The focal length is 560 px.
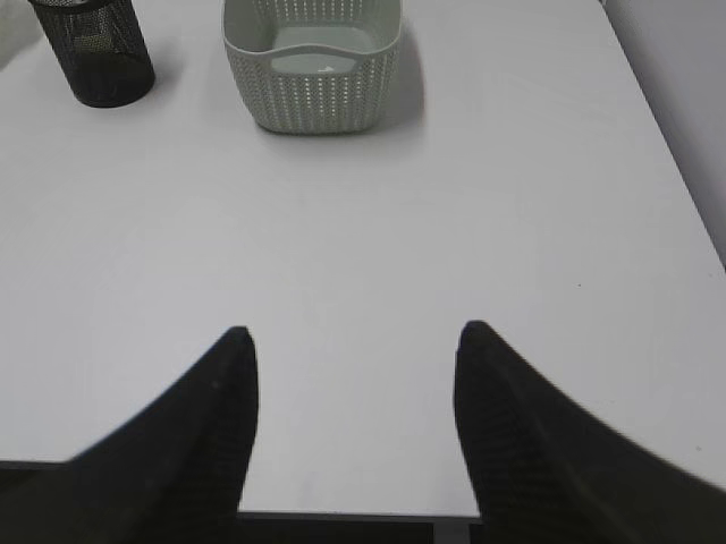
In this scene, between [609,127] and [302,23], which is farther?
[302,23]

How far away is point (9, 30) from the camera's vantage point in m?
0.57

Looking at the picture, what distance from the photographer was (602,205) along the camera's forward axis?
441 millimetres

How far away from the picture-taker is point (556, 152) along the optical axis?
47.8 centimetres

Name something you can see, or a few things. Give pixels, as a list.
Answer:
- green basket [312,64]
- black mesh pen holder [93,51]

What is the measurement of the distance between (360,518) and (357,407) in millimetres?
61

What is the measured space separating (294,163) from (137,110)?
16.2cm

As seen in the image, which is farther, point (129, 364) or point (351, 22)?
point (351, 22)

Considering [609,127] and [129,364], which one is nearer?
[129,364]

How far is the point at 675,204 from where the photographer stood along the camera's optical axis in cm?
44.2

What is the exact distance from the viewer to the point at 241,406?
0.343 feet

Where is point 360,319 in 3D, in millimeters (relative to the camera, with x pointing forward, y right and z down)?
(376, -4, 46)

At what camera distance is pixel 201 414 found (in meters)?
0.08

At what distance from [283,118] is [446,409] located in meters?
0.27

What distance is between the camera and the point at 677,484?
65 mm

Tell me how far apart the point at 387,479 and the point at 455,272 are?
0.500ft

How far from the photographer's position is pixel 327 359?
1.170ft

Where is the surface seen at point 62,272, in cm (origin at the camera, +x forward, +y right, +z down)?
(39.8, -21.5, 1.5)
